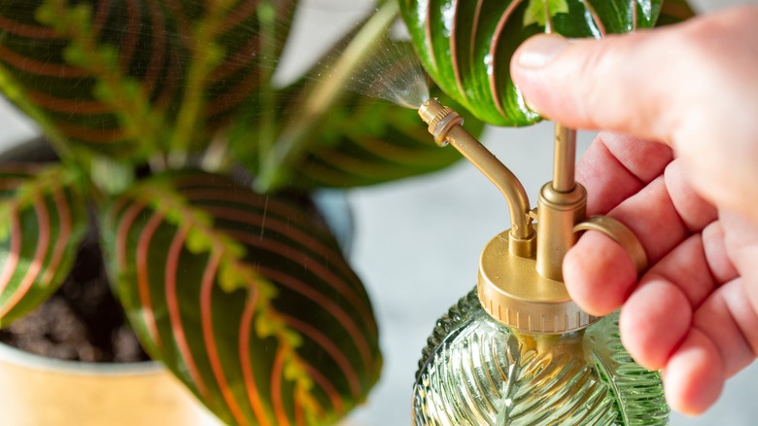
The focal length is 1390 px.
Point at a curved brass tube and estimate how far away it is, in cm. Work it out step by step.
Position in the image: (487, 165)
Edge pixels: (429, 99), (534, 251)
Span in pixels = sqrt((534 - 429)^2 + (251 - 99)^2) = 185 px
Real span: about 5.8 cm
Distance from the camera = focal length * real span / span in pixels = 1390 * 5.8 / 185 = 43.6 cm
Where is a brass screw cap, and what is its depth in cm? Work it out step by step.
Position in the image: (525, 294)
Edge pixels: (479, 261), (577, 330)
Span in pixels = sqrt((577 - 479)^2 + (330 - 261)^2) = 120 px
Real span: about 3.8 cm
Distance from the camera = focal length * real span / span in pixels = 1390 * 3.8 / 120 = 44.0 cm
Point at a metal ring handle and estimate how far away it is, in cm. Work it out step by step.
Position in the image: (617, 236)
Edge pixels: (589, 217), (646, 258)
Span in pixels = sqrt((646 - 589)^2 + (258 - 217)^2) = 70 px
Real span: about 2.2 cm
Distance from the camera = focal length * real span / span in pixels = 1390 * 2.2 / 70 = 43.7 cm
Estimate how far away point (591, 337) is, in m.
0.47
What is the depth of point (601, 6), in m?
0.52
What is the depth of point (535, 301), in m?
0.44
